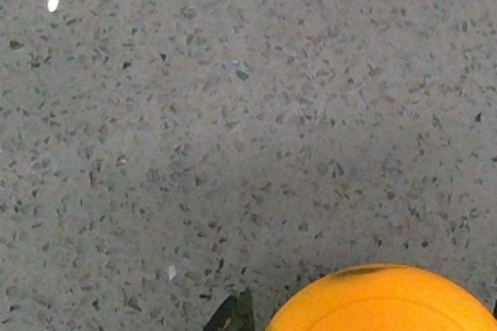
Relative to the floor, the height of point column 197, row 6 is 0.0 cm.
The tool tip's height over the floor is 6.0 cm.
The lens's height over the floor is 15.9 cm.
